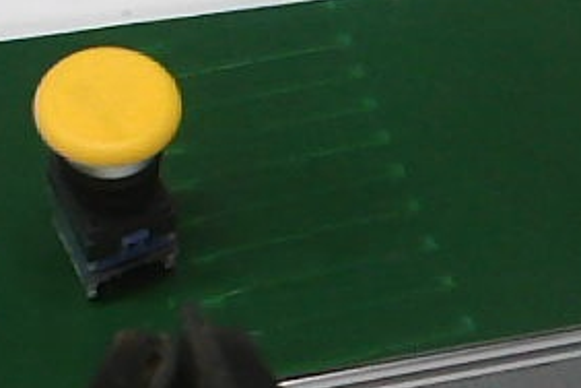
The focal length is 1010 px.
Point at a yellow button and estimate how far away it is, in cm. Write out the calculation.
Pixel: (106, 110)
Opposite edges: (60, 156), (156, 60)
Size in pixels = sqrt((156 - 60)^2 + (156 - 60)^2) = 136 px
Real size ≈ 3.6 cm
Distance = focal length * real size / size in pixels = 1010 * 3.6 / 136 = 26.7 cm
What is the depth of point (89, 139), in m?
0.25
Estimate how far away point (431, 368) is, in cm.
30.9
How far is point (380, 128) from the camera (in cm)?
35.2
